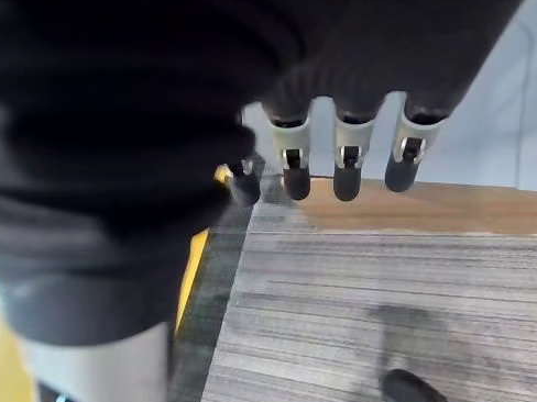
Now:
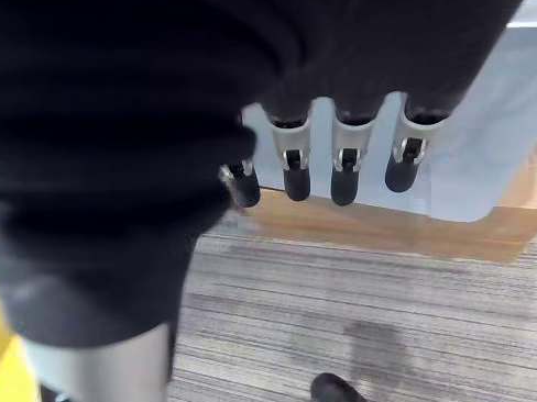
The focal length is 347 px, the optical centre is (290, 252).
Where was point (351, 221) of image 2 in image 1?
[413, 203]
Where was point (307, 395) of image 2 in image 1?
[378, 394]
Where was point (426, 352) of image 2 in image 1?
[510, 341]
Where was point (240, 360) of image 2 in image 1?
[302, 359]
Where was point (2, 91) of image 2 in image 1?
on the gripper
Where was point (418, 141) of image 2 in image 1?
on the gripper
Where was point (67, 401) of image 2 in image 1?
on the gripper
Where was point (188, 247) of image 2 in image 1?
on the gripper
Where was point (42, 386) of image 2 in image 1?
on the gripper
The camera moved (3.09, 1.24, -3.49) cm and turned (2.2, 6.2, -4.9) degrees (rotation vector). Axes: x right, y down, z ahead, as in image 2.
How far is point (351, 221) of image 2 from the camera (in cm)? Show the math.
Match in image 1: (413, 203)
Lens distortion: small
Without the rotation = (413, 203) rotated by (-2.2, -6.2, 4.9) degrees = (375, 227)
Parallax in x = 375 − 351 = 24 px
Pixels from centre = 375 − 290 = 85 px
Depth = (focal length × move right − pixels from centre × move ahead) / parallax = (347 × 3.09 − 85 × (-3.49)) / 24 = (1072.23 − (-296.65)) / 24 = 1368.88 / 24 = 57.0 cm
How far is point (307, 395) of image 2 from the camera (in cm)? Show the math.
Match in image 1: (378, 394)
Lens distortion: small
Without the rotation = (378, 394) rotated by (-2.2, -6.2, 4.9) degrees = (327, 412)
Parallax in x = 327 − 307 = 20 px
Pixels from centre = 327 − 290 = 37 px
Depth = (focal length × move right − pixels from centre × move ahead) / parallax = (347 × 3.09 − 37 × (-3.49)) / 20 = (1072.23 − (-129.13)) / 20 = 1201.36 / 20 = 60.1 cm
